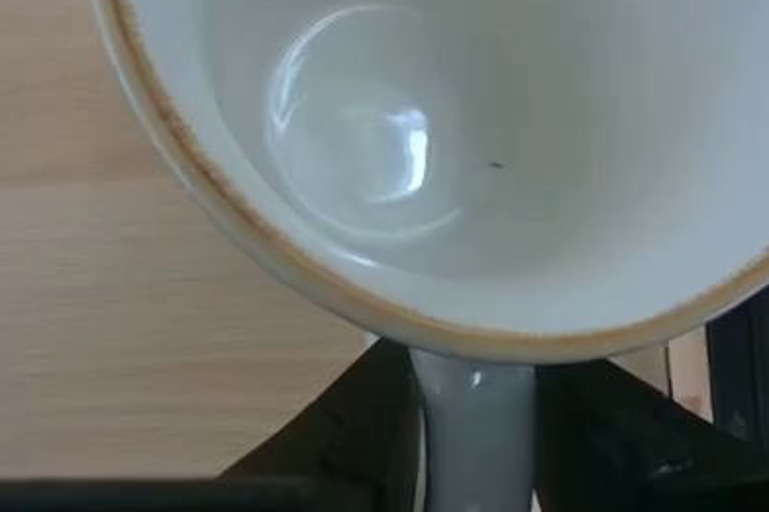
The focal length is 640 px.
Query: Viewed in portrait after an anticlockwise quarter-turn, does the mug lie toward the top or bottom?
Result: Top.
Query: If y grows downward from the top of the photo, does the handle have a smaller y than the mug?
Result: No.
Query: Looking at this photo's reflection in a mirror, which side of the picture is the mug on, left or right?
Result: Left.
